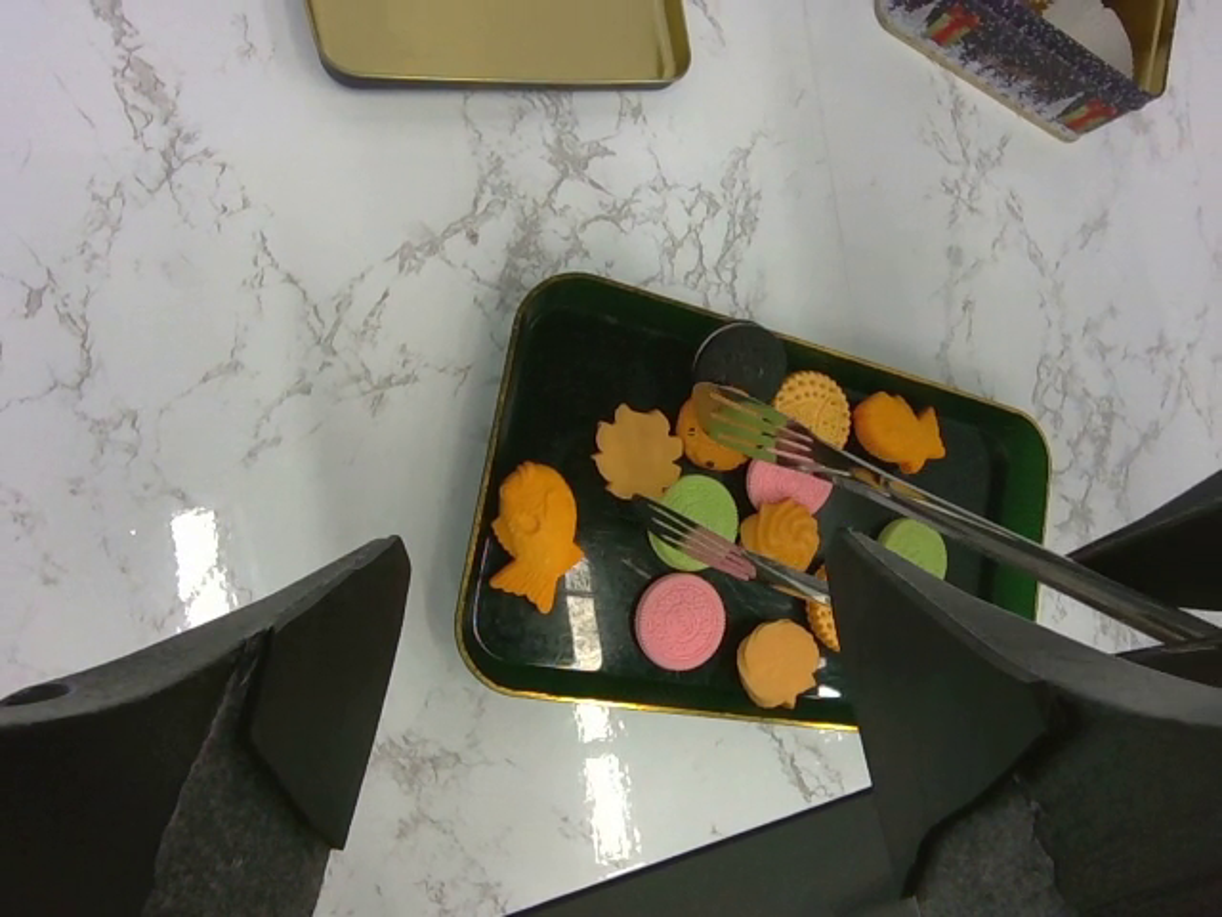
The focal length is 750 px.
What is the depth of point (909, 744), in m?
0.11
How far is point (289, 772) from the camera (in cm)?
9.7
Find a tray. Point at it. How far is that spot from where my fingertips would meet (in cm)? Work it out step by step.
Where the fingertips would meet: pixel (613, 554), depth ≈ 14.9 cm
Tray: pixel (524, 42), depth ≈ 34.6 cm
Ahead = object depth - fingertip depth = 34.6 - 14.9 = 19.7 cm
Right of the fingertips ≈ -4.4 cm
Down from the fingertips ≈ -21.3 cm
Distance = sqrt(ahead^2 + right^2 + down^2) = sqrt(19.7^2 + (-4.4)^2 + (-21.3)^2) = 29.3 cm
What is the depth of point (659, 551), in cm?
34.8
